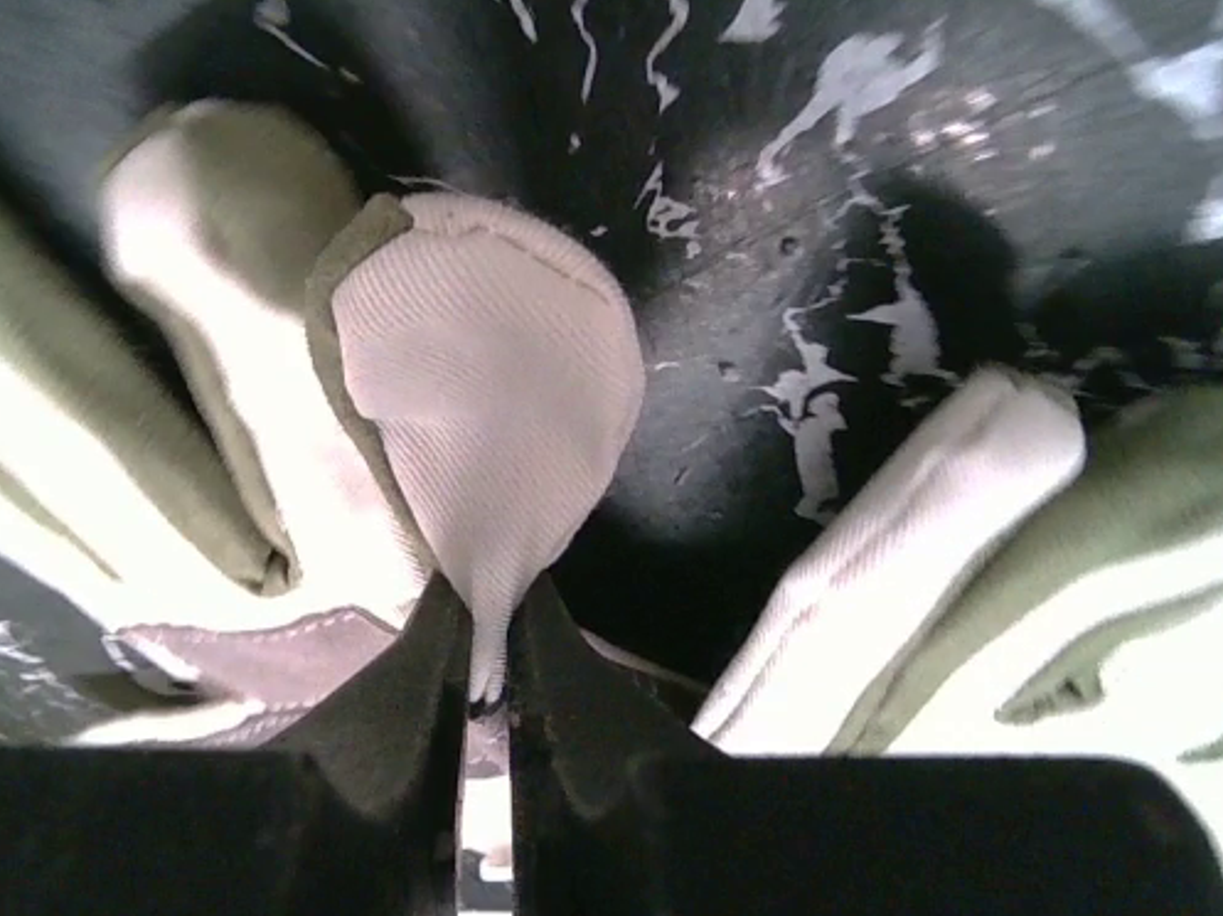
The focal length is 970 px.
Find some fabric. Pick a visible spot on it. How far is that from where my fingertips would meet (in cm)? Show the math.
Where the fingertips would meet: pixel (497, 583), depth ≈ 14.9 cm
Fabric: pixel (1000, 444), depth ≈ 12.5 cm
Forward = object depth − fingertip depth = 12.5 − 14.9 = -2.4 cm
Right of the fingertips ≈ 6.6 cm
Down from the fingertips ≈ -2.1 cm
Distance = √(forward² + right² + down²) = √((-2.4)² + 6.6² + (-2.1)²) = 7.3 cm
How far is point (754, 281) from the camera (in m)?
0.13
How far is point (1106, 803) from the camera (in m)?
0.03
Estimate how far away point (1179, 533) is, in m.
0.12
